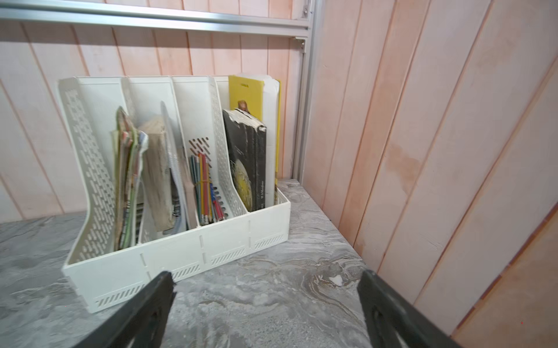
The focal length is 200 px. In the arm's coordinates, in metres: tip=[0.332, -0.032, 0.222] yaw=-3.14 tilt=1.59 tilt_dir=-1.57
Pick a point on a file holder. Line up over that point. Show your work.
File holder: at (181, 256)
Where the gripper would land: below the image
Offset right in the image ~ -0.134 m
Offset up in the image ~ 0.144 m
Image right, in the arm's axes = (cos(yaw), sin(yaw)) = (cos(-3.14), sin(-3.14)) = (-1.000, -0.002)
Image up, in the arm's axes = (-sin(yaw), cos(yaw)) = (0.002, -1.000)
Move = offset right * image right + offset up * image up = -0.134 * (-1.000, -0.002) + 0.144 * (0.002, -1.000) = (0.134, -0.144) m
Target = tip + move = (0.332, -0.032) + (0.134, -0.144) = (0.466, -0.176) m
Length of the move = sqrt(0.134**2 + (-0.144)**2) = 0.197 m
Already lined up (within 0.02 m)? 0.197 >= 0.02, so no
